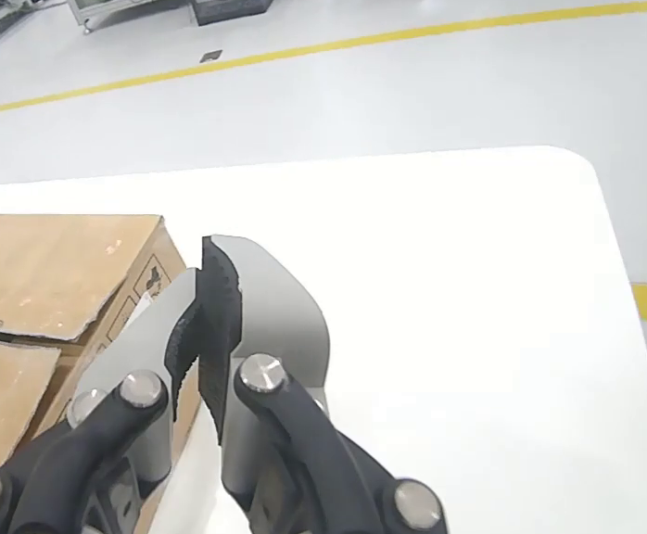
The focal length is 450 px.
How far is point 28,244 from me, looking through this camera?
Answer:
30cm
What is the depth value of point 509,37?
Answer:
194cm
How far does point 307,446 lie from the point of view of this shot?
Answer:
8cm
How far away from the viewer does point 185,0 sit?
Answer:
309cm
